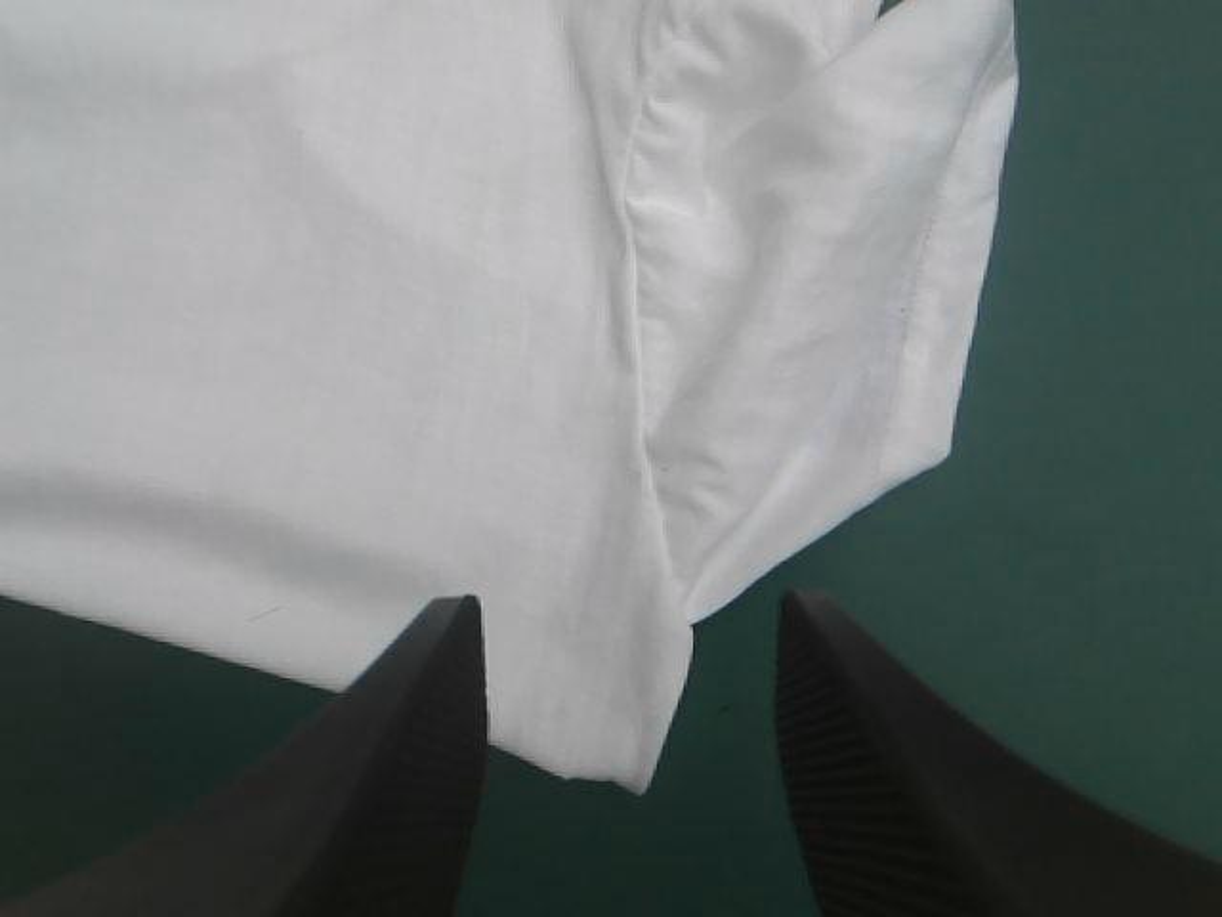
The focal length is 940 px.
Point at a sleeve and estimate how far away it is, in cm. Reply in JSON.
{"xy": [816, 153], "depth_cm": 26.0}
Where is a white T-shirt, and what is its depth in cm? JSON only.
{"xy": [545, 306], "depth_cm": 29.5}
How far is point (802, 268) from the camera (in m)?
0.267
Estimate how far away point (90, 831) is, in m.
0.304
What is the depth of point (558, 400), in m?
0.292
